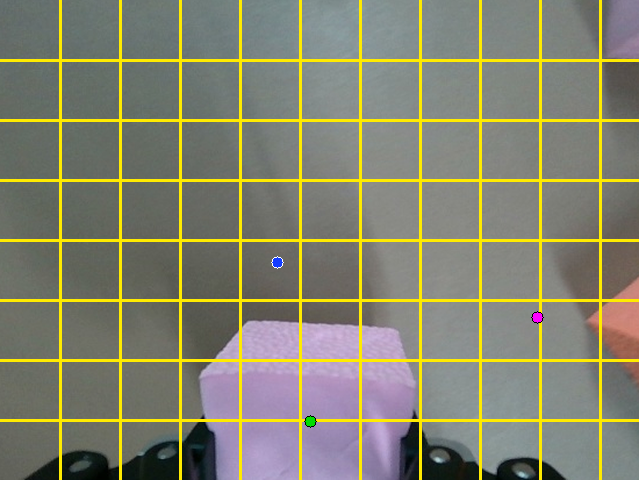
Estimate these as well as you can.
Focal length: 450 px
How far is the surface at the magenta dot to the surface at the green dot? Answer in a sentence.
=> It's about 12.4 cm.
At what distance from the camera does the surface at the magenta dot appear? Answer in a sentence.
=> The camera is 19.4 cm from the surface at the magenta dot.
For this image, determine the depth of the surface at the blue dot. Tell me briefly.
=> 19.8 cm from the camera.
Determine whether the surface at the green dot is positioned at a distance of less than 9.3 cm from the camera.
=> No
